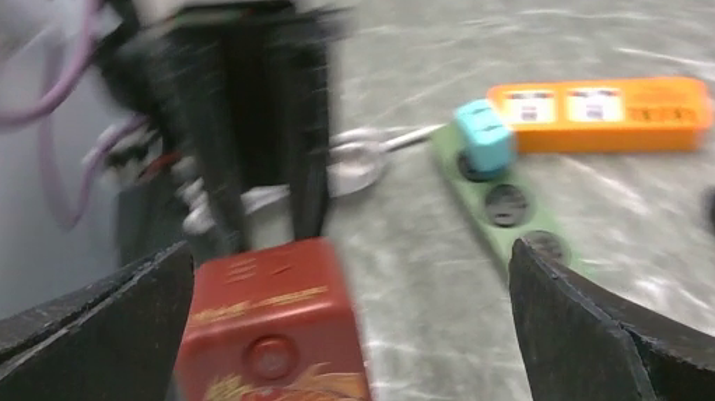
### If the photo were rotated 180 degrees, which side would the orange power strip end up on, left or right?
left

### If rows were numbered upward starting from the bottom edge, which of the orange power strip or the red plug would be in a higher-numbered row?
the orange power strip

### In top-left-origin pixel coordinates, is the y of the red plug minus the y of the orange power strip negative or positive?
positive

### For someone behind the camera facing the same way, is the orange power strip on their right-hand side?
yes

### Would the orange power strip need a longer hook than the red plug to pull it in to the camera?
yes

